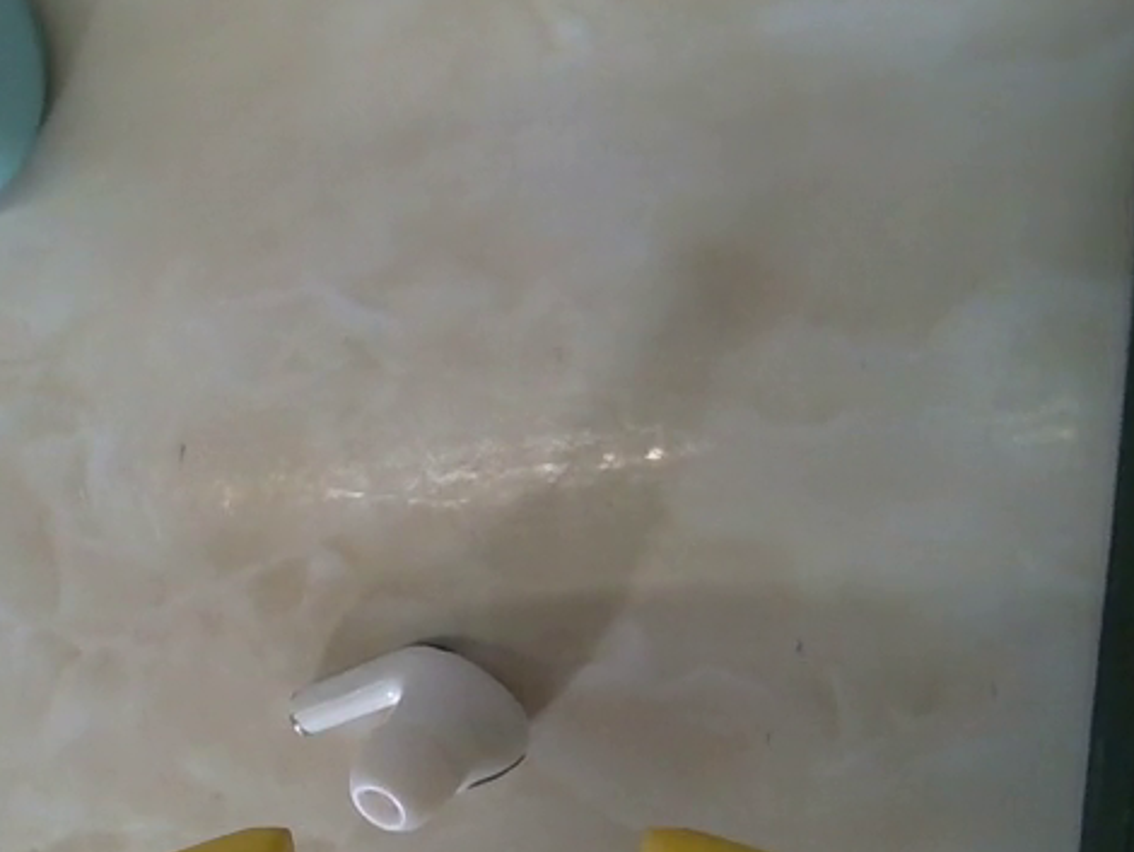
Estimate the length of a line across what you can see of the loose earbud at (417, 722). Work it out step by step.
Physical span ~ 2.0 cm
Endpoints: (353, 763), (491, 676)
Apparent span = sqrt((491 - 353)**2 + (763 - 676)**2) = 163 px
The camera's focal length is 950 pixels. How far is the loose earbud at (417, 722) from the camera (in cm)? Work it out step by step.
Distance = focal length * physical span / apparent span = 950 * 2.0 / 163 = 11.7 cm
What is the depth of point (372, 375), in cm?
12.0
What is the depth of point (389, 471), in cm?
12.1
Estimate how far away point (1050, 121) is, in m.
0.091
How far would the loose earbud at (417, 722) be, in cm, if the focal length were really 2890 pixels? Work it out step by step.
Distance = focal length * physical span / apparent span = 2890 * 2.0 / 163 = 35.5 cm
